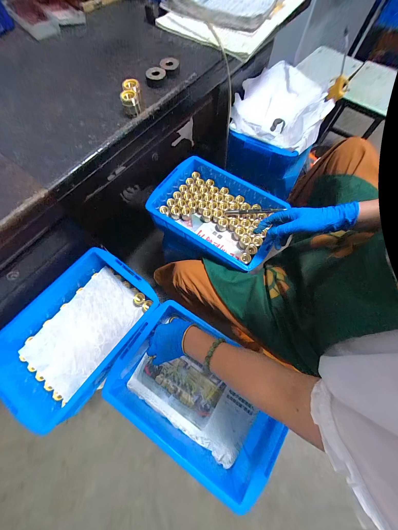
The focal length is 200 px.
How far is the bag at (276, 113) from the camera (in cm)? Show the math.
Opposite edges: (235, 94), (317, 138)
Real span ~ 32.3 cm
Span in pixels = sqrt((317 - 235)**2 + (138 - 94)**2) = 93 px
Depth = focal length * real span / span in pixels = 200 * 32.3 / 93 = 69.5 cm
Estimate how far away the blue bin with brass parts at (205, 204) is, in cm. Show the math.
Opposite edges: (157, 186), (280, 251)
Real span ~ 41.0 cm
Span in pixels = sqrt((280 - 157)**2 + (251 - 186)**2) = 139 px
Depth = focal length * real span / span in pixels = 200 * 41.0 / 139 = 59.0 cm
